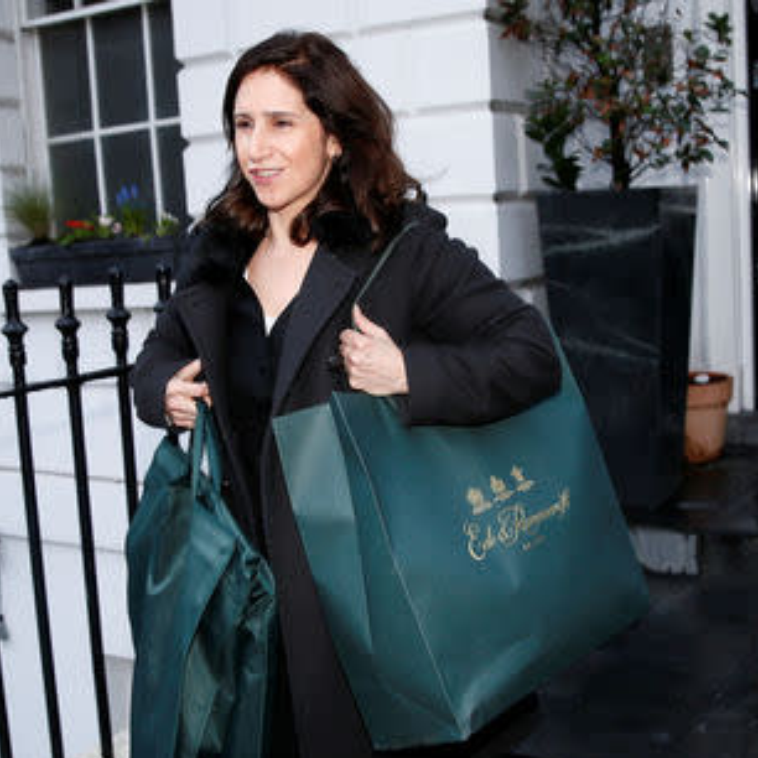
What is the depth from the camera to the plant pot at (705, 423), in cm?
428.5
